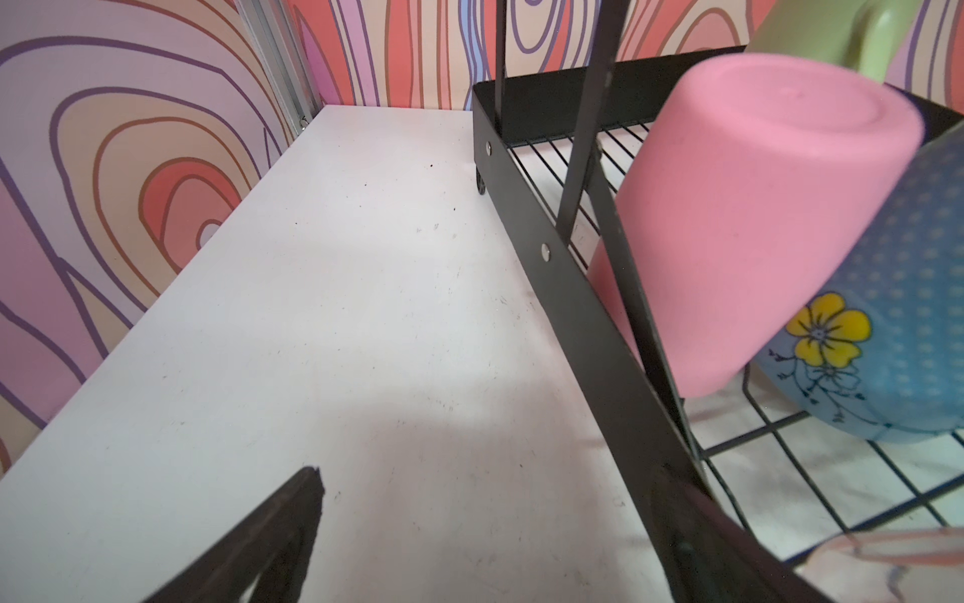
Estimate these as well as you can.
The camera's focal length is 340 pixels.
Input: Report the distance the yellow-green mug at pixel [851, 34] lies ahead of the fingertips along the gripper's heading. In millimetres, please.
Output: 165 mm
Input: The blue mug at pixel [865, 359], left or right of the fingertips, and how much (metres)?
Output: 0.138 m right
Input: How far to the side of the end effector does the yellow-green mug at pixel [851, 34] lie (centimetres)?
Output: 20.8 cm right
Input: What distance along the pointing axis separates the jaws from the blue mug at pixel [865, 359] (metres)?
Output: 0.036 m
